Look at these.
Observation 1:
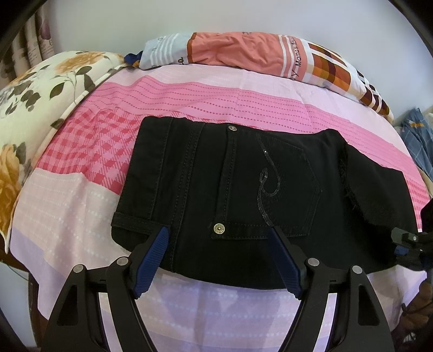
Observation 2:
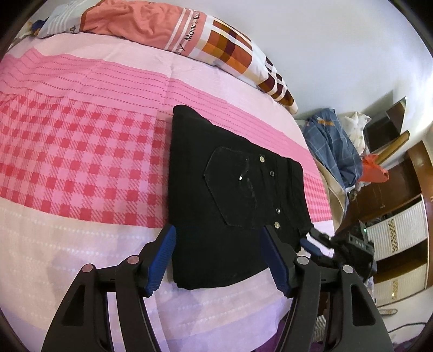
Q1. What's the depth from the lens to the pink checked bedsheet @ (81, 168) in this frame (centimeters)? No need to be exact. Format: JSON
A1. {"value_cm": 14}

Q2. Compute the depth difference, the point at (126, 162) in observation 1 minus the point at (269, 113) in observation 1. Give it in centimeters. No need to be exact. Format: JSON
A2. {"value_cm": -10}

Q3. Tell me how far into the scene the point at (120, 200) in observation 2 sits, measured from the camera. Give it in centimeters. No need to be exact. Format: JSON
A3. {"value_cm": 16}

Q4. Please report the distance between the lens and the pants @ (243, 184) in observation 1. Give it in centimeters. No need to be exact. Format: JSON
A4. {"value_cm": 16}

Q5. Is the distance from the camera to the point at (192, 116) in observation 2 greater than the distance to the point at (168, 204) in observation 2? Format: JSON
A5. {"value": true}

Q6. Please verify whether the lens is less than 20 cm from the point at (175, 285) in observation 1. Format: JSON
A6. {"value": true}

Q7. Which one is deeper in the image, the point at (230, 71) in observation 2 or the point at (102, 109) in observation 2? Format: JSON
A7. {"value": "point at (230, 71) in observation 2"}

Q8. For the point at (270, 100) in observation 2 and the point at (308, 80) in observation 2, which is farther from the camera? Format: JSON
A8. {"value": "point at (308, 80) in observation 2"}

